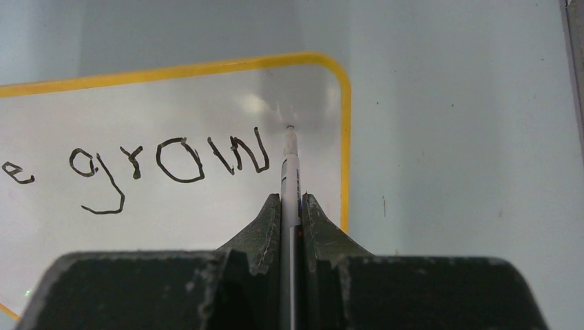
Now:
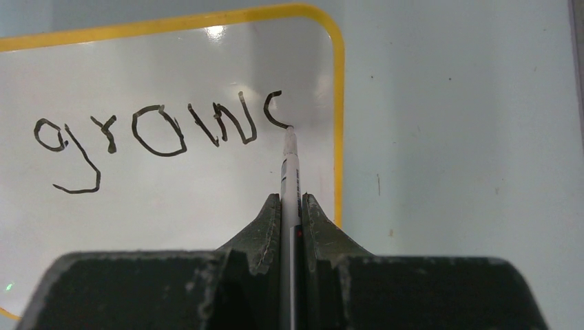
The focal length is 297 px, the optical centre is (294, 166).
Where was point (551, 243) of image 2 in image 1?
[557, 267]
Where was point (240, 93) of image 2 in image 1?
[255, 128]
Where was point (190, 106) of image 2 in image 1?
[209, 138]
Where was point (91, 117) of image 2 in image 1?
[121, 147]
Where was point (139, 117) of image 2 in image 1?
[163, 148]
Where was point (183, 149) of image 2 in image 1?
[201, 176]
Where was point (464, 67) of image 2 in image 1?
[467, 93]
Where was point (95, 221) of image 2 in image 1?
[116, 240]
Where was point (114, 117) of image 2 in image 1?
[141, 147]
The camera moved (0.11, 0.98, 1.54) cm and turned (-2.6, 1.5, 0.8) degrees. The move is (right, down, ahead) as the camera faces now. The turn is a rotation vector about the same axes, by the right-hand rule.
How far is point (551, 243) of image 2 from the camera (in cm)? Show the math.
Same point in image 1: (557, 267)
Lens distortion: small
With the camera's turn undone = (557, 267) rotated by (2.6, -1.5, -0.8) degrees = (541, 247)
Shift in x = 541 − 551 = -10 px
Pixels from centre = 541 − 294 = 247 px
Depth = (focal length × move right − pixels from centre × move ahead) / shift = (297 × 0.11 − 247 × 1.54) / (-10) = (32.67 − 380.38) / (-10) = -347.71 / (-10) = 34.8 cm
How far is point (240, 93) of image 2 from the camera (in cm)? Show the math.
Same point in image 1: (255, 128)
Lens distortion: small
With the camera's turn undone = (255, 128) rotated by (2.6, -1.5, -0.8) degrees = (246, 115)
Shift in y = 115 − 93 = 22 px
Pixels from centre = 115 − 166 = -51 px
Depth = (focal length × move down − pixels from centre × move ahead) / shift = (297 × 0.98 − (-51) × 1.54) / 22 = (291.06 − (-78.54)) / 22 = 369.6 / 22 = 16.8 cm
